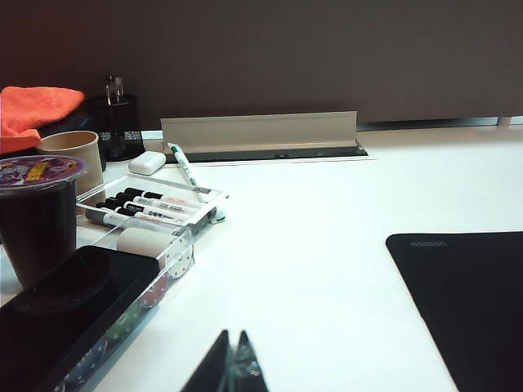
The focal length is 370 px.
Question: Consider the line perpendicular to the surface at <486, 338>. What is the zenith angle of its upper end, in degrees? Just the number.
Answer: 0

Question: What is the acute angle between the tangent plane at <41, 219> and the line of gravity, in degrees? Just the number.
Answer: 1

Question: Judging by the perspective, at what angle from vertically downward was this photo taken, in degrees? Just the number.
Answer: 63

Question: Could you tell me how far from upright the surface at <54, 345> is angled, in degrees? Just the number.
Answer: 88

